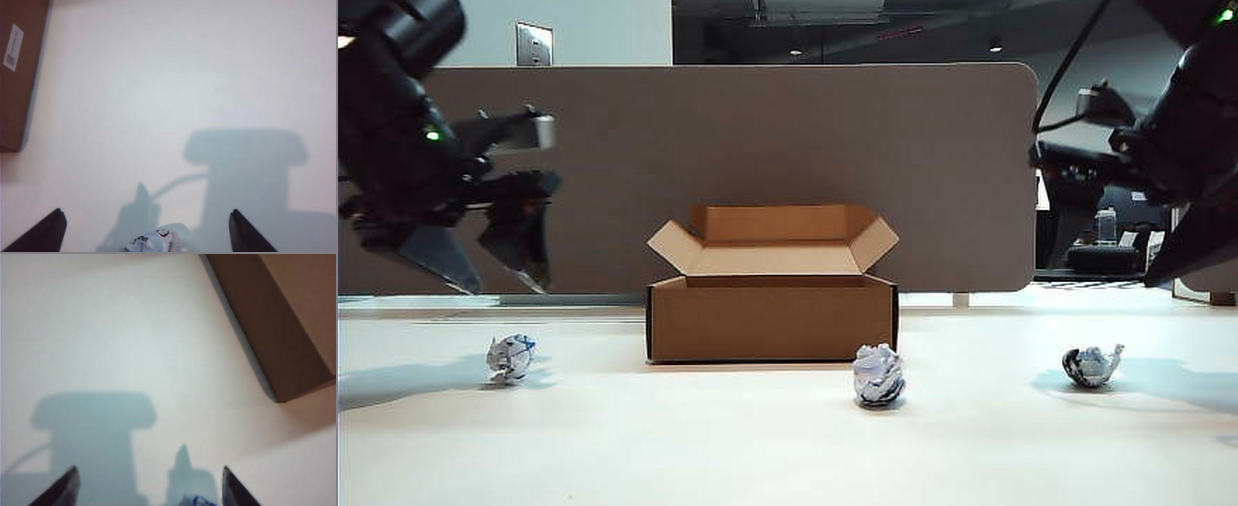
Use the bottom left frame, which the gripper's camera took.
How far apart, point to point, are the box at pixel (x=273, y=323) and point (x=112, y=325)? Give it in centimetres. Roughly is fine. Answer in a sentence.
The straight-line distance between the box at pixel (x=273, y=323) and point (x=112, y=325) is 13 cm.
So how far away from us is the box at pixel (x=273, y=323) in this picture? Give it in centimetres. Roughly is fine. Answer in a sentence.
The box at pixel (x=273, y=323) lies at roughly 16 cm from the camera.
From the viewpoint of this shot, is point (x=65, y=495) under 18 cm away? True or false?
True.
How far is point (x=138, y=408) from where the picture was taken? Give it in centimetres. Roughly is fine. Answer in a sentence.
Seen from the camera, point (x=138, y=408) lies at a depth of 18 cm.
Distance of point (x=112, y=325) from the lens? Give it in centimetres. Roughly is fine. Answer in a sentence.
The distance from the camera to point (x=112, y=325) is 20 cm.
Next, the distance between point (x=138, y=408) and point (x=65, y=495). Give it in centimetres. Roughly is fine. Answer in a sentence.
The distance separating point (x=138, y=408) and point (x=65, y=495) is roughly 10 cm.
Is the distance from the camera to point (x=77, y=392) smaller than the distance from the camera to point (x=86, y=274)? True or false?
True.
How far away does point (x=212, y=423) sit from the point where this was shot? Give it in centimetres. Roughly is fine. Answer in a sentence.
The z-distance from the camera to point (x=212, y=423) is 18 cm.
